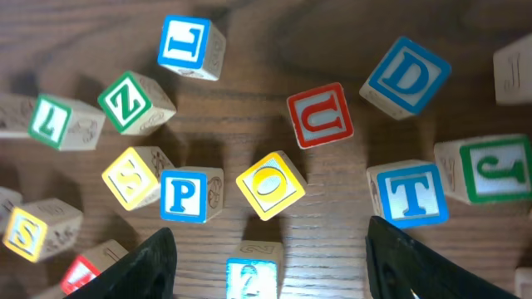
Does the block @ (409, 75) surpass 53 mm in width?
No
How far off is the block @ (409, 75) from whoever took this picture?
13.6 cm
